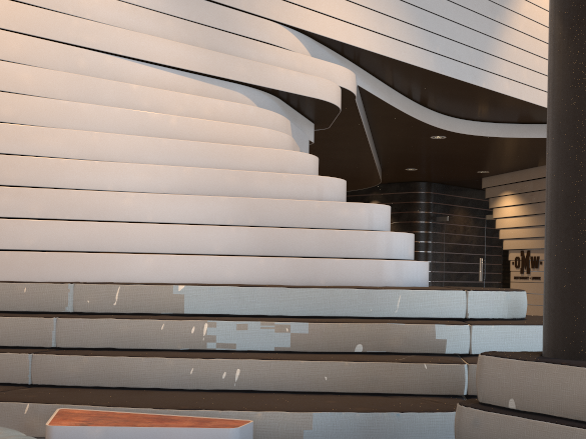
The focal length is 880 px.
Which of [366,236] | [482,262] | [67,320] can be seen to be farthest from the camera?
[482,262]

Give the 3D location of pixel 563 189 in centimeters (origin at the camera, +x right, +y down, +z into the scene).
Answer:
(91, -10, 297)

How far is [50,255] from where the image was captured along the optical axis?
16.2ft

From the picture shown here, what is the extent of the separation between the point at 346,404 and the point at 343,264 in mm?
1302

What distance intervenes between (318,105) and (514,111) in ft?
12.3

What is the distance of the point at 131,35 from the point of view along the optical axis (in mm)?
5745

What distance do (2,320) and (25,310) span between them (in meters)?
0.17

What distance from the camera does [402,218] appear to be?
16220 mm

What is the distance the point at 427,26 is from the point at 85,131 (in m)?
4.04

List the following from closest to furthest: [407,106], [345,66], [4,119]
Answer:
[4,119] < [345,66] < [407,106]

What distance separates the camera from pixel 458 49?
8569mm

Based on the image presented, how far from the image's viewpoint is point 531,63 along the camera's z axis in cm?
962

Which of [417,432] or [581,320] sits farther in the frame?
[417,432]

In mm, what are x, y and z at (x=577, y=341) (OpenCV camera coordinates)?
(942, 405, 2885)

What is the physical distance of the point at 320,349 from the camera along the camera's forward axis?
468cm

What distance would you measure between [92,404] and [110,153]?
1.80 metres

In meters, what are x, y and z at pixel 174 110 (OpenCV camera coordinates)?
(-0.77, -0.71, 5.83)

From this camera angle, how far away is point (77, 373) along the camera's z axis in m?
4.48

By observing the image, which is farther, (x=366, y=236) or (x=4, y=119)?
(x=366, y=236)

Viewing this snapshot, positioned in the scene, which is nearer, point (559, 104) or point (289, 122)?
point (559, 104)

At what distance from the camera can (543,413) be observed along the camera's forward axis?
281 centimetres

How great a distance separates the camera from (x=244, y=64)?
6.41 metres

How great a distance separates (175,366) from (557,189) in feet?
7.34
